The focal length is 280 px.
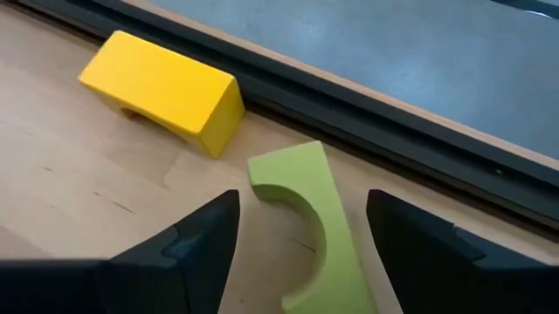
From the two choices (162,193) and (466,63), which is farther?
(466,63)

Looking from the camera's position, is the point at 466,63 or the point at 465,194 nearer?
the point at 465,194

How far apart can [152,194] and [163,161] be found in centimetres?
1.6

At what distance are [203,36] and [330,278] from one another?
0.120m

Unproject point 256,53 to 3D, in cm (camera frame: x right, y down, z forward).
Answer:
(-1.0, -4.7, 13.1)

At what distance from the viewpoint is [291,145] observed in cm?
13.3

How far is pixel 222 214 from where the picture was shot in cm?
8.3

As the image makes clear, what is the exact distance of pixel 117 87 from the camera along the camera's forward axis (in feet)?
0.378

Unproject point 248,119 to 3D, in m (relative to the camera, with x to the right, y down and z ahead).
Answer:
(-0.015, -0.018, 0.139)

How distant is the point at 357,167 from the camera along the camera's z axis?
5.05 inches

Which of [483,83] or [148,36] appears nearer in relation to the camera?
[148,36]

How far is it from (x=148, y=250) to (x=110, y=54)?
97 mm

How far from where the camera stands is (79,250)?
0.124 m

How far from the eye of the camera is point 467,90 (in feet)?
3.058

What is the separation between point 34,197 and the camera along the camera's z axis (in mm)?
133

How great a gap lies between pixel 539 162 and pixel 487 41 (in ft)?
3.880

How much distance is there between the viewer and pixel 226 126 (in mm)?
127

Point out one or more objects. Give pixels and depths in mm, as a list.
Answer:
- green arch block (293,175): 102 mm
- black frame rail (349,123): 118 mm
- yellow arch block (167,91): 114 mm
